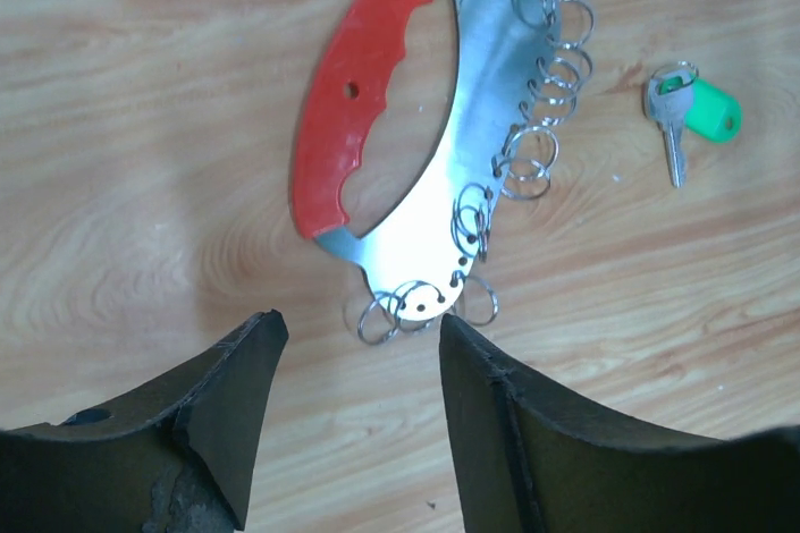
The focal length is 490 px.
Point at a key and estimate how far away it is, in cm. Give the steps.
Location: (670, 104)
Endpoints: (670, 73), (670, 174)
Span in the image = 174 − 73 = 101 px
Physical span ≈ 4.6 cm
Distance = focal length × physical span ÷ span in the image = 490 × 4.6 ÷ 101 = 22.3 cm
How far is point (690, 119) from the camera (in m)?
0.228
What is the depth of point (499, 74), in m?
0.204
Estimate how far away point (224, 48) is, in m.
0.181
